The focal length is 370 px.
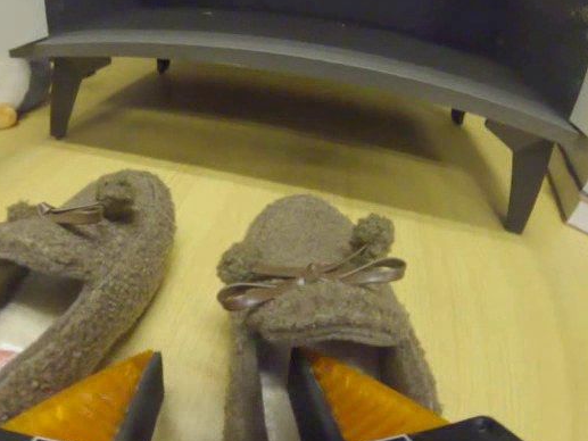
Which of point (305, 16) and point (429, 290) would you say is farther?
point (305, 16)

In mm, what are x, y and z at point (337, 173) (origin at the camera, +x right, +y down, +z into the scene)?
(41, -48, 330)

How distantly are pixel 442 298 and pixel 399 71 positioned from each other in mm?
179

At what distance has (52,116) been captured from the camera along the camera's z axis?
0.970ft

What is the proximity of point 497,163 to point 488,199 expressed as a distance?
0.106 meters

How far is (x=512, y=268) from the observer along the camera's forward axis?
0.271m

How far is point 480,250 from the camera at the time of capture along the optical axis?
0.282 meters

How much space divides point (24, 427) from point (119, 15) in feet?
1.496

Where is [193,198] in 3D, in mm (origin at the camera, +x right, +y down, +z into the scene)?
(-77, -19, 274)

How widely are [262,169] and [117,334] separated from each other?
210 mm

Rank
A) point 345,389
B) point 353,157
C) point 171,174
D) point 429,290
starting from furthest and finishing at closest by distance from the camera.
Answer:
point 353,157 → point 171,174 → point 429,290 → point 345,389

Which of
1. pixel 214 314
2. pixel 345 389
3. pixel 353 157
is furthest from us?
pixel 353 157

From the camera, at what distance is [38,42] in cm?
22.9

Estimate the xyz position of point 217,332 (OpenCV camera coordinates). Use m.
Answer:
(-0.040, 0.071, 0.190)

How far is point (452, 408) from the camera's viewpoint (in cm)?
17.4

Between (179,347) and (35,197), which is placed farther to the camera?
(35,197)

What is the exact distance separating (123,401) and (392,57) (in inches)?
12.07

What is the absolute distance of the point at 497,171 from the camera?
39.3cm

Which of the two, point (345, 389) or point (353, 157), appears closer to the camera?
point (345, 389)

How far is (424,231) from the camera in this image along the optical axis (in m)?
0.289

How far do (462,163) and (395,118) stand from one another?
11.6 centimetres

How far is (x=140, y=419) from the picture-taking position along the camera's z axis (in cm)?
9.0

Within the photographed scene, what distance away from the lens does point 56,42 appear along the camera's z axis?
230mm
